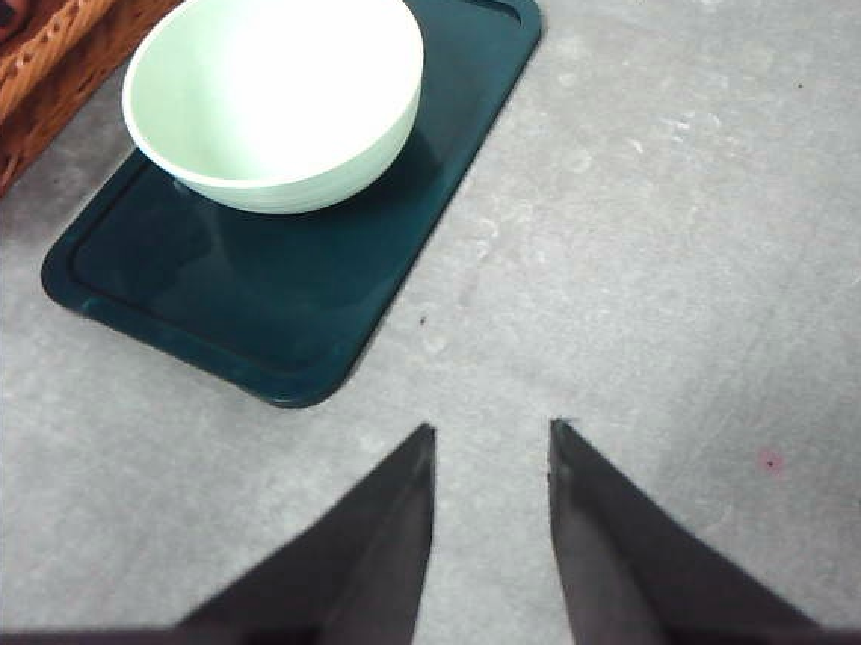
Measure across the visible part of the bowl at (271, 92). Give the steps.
Real size ≈ 13.1 cm
Edge pixels: (125, 76), (419, 98)
Size in pixels = √((419 - 125)² + (98 - 76)²) = 295 px
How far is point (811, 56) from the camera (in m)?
0.377
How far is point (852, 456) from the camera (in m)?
0.277
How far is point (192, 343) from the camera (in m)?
0.305
